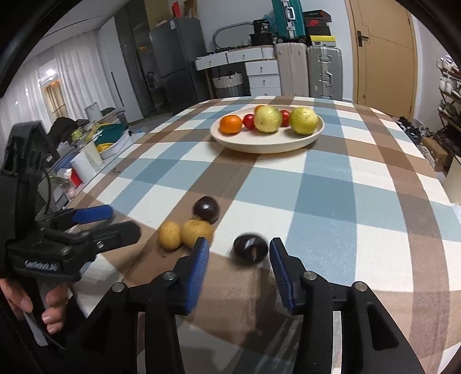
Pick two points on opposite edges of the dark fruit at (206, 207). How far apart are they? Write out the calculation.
Physical span ≈ 2.5 cm
Opposite edges: (196, 202), (219, 214)
Span in pixels = √((219 − 196)² + (214 − 202)²) = 26 px
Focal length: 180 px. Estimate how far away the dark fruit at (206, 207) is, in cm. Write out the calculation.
Distance = focal length × physical span ÷ span in pixels = 180 × 2.5 ÷ 26 = 17.3 cm
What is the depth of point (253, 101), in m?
0.500
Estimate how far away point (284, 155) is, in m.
0.240
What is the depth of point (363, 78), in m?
1.354
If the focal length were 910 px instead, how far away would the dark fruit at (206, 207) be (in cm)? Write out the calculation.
Distance = focal length × physical span ÷ span in pixels = 910 × 2.5 ÷ 26 = 87.5 cm
